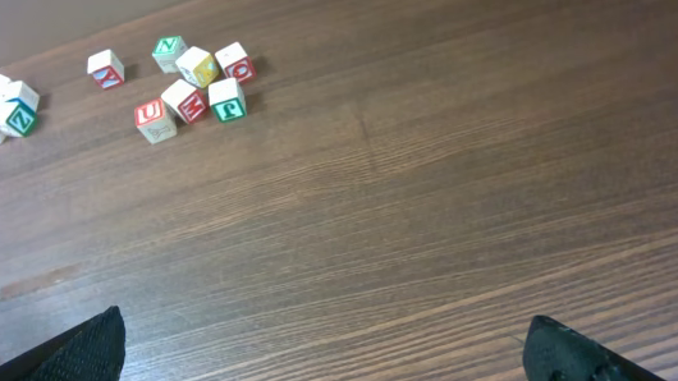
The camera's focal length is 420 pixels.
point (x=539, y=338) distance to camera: 91 millimeters
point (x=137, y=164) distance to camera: 425 millimeters
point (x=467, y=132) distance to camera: 375 millimeters
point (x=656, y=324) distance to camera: 276 millimeters
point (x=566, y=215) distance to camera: 322 millimeters
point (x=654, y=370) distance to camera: 264 millimeters
